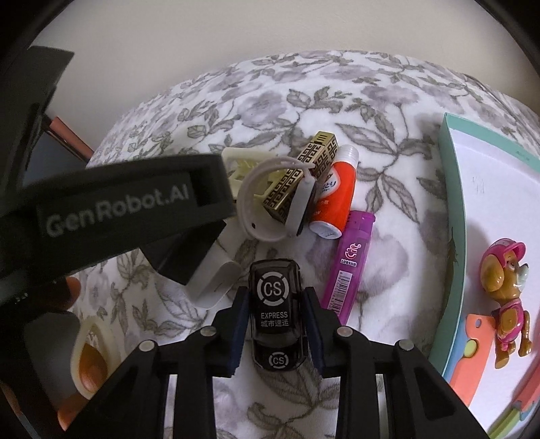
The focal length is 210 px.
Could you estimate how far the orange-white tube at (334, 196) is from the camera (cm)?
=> Depth: 12 cm.
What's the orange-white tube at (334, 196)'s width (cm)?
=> Just about 2 cm.
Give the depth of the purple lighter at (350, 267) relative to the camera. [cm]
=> About 12 cm from the camera.
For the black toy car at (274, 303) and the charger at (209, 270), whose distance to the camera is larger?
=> The charger is more distant.
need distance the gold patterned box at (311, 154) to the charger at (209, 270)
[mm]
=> Close to 107 mm.
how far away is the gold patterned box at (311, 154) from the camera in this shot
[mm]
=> Its depth is about 141 mm.
